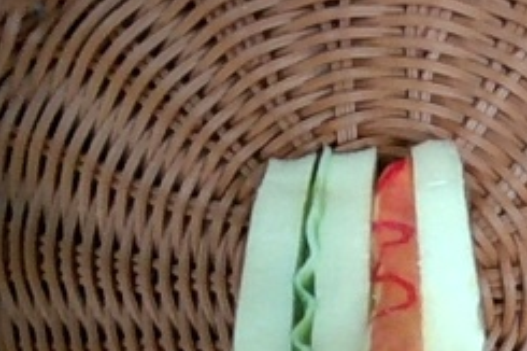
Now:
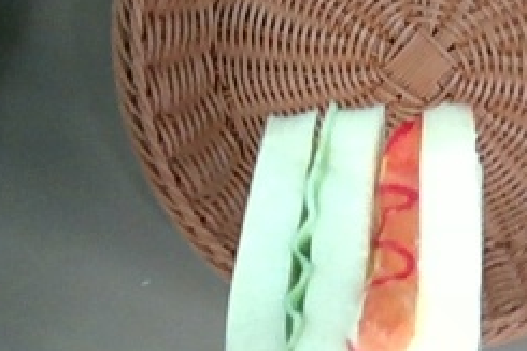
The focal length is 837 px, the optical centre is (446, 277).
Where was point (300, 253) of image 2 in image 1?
moved
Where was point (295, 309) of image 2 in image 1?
moved
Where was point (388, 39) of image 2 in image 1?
hidden
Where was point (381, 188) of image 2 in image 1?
moved
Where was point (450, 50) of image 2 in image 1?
hidden
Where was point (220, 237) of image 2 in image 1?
out of view
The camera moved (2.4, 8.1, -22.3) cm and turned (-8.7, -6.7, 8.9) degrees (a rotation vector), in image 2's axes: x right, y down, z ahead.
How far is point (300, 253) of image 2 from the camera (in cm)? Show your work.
Match in image 1: it moved, so can't triangulate
Estimated depth ≈ 14.8 cm
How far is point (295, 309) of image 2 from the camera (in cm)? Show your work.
Match in image 1: it moved, so can't triangulate
Estimated depth ≈ 14.3 cm
